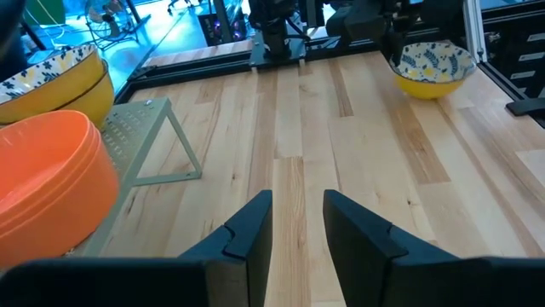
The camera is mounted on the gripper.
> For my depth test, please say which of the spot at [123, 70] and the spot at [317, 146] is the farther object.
spot at [123, 70]
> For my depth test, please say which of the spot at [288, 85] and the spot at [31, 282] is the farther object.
spot at [288, 85]
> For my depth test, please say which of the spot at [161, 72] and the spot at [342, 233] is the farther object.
spot at [161, 72]
